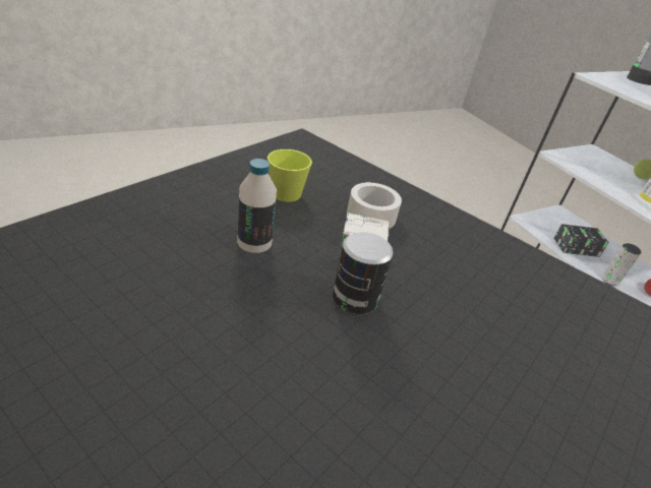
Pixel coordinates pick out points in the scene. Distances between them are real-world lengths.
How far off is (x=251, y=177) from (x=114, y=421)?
15.31 inches

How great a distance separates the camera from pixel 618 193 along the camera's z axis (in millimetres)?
1393

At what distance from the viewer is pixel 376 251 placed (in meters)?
0.675

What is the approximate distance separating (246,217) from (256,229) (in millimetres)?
27

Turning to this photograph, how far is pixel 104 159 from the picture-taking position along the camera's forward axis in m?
2.639

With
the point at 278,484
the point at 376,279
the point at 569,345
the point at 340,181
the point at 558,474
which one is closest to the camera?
the point at 278,484

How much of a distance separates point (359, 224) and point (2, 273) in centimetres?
57.1

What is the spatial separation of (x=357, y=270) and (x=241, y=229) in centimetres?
23.0

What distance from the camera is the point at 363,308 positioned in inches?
28.03

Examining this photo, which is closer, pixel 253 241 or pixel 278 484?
pixel 278 484

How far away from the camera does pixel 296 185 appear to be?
922 mm

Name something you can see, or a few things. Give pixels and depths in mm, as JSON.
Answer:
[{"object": "cup", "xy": [289, 179], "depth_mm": 905}, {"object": "bottle", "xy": [256, 208], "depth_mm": 752}, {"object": "can", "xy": [361, 272], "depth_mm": 668}]

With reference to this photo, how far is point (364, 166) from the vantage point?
111.9 centimetres

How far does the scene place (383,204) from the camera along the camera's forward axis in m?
0.967

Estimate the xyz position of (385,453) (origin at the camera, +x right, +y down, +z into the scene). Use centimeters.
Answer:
(7.0, 24.6, 55.0)

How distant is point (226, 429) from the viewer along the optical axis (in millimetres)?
546

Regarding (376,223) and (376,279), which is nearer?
(376,279)

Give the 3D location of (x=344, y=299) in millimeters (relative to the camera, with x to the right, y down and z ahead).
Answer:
(28, 84, 710)
